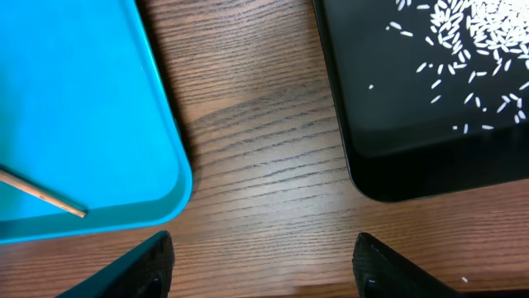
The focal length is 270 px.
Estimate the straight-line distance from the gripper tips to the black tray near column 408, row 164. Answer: around 12.4 centimetres
